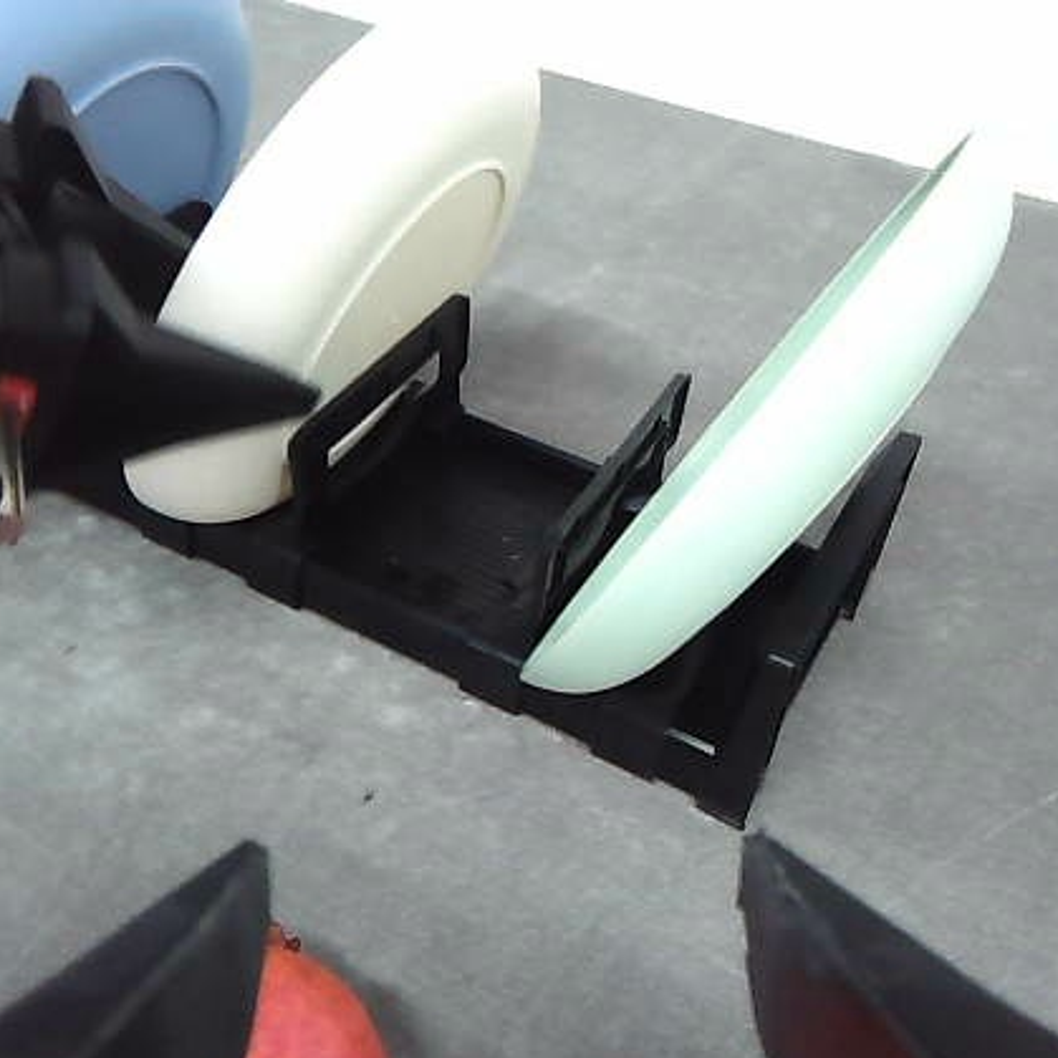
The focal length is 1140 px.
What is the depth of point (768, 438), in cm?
24.7
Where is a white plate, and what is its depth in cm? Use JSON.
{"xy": [832, 390], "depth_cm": 24.6}
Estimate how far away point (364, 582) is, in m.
0.40
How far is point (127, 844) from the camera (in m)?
0.35
